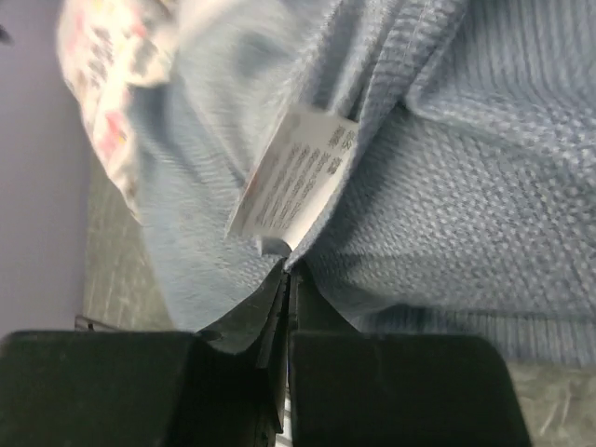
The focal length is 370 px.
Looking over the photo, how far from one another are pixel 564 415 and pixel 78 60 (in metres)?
0.735

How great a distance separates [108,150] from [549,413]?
0.573 meters

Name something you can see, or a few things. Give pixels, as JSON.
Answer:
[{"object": "label", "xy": [297, 171]}]

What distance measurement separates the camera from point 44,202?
733 millimetres

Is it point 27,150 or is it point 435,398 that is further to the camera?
point 27,150

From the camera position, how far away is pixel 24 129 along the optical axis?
28.17 inches

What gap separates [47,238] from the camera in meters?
0.735

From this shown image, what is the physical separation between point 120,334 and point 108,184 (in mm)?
780

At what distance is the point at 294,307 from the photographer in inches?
3.69

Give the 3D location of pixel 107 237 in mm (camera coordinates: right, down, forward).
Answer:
(-382, 30, 704)

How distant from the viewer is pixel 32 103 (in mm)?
727

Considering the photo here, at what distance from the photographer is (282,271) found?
0.126 metres

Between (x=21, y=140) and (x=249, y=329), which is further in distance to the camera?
(x=21, y=140)

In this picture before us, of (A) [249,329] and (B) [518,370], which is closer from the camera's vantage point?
(A) [249,329]

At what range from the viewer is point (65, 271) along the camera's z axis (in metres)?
0.758

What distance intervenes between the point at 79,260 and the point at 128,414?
88.5cm

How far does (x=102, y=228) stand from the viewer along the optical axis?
720 mm

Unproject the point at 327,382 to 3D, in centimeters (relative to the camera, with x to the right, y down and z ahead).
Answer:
(0.2, 1.4, 3.1)
